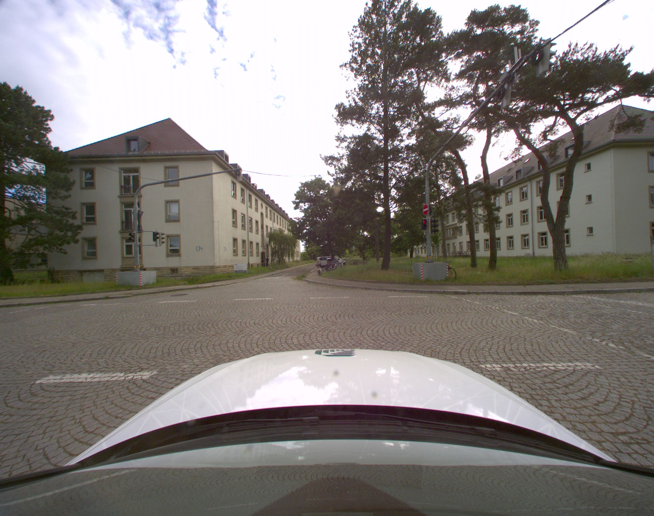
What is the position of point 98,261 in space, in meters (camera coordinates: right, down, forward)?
(-23.34, 0.52, 24.46)

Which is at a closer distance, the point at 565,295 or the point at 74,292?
the point at 565,295

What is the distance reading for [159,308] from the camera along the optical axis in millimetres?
8098

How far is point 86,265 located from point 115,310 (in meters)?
23.9

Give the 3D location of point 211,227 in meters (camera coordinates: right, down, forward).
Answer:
(-12.00, -2.83, 24.43)

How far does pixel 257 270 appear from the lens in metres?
28.4

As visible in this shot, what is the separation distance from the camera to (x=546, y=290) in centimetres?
967

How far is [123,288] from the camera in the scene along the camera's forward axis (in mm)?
14112

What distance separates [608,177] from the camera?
24.8 meters

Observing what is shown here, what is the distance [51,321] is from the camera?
6.65 meters

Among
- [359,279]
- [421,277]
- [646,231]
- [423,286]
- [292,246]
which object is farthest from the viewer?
[292,246]

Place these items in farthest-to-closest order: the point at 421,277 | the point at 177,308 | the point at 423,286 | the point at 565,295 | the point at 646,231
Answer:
the point at 646,231
the point at 421,277
the point at 423,286
the point at 565,295
the point at 177,308

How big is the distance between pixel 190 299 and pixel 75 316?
10.5 ft

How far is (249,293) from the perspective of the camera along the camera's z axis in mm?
11131

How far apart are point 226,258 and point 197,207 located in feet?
19.7

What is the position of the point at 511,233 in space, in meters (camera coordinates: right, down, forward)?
(28.27, -3.53, 38.51)

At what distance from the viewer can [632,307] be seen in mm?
6416

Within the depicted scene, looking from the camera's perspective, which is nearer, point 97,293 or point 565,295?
point 565,295

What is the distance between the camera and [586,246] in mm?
27136

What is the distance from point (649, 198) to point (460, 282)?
28929 mm

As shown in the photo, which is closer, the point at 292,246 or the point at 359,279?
the point at 359,279

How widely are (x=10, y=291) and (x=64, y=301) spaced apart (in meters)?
3.94

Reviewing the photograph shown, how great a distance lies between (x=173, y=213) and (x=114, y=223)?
5.91 meters
